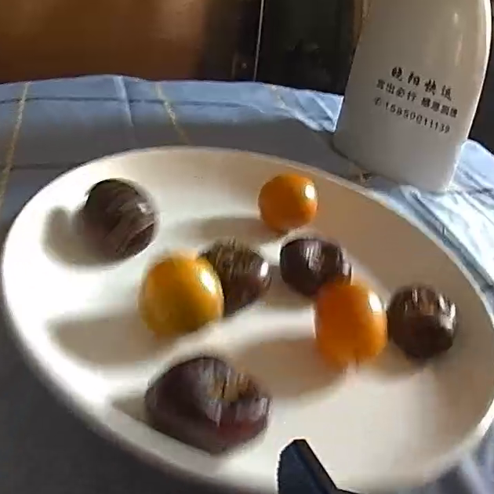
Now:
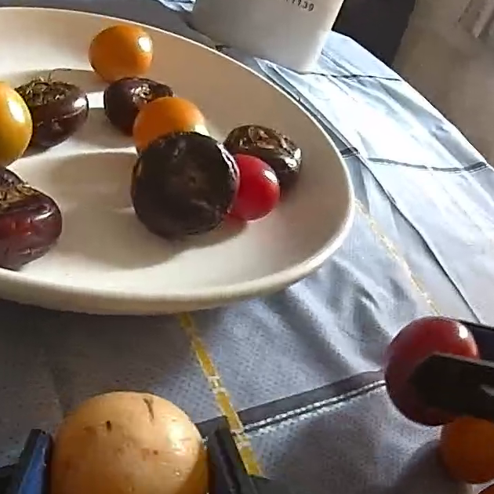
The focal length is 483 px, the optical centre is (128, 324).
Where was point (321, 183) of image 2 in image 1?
[474, 341]
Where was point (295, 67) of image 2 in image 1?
[434, 189]
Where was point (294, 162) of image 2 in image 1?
[451, 323]
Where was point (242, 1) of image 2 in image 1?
[383, 125]
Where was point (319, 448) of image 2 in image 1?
out of view
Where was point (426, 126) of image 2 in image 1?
out of view
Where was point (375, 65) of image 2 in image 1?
out of view
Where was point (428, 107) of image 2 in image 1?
out of view
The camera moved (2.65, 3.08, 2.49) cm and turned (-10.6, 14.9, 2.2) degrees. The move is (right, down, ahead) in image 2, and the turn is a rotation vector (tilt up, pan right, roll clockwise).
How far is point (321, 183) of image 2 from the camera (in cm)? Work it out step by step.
Match in image 1: (474, 341)
Lens distortion: too large to triangulate
Depth ≈ 21.1 cm
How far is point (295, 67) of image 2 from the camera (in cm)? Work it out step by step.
Match in image 1: (434, 189)
Lens distortion: too large to triangulate
Depth ≈ 40.0 cm
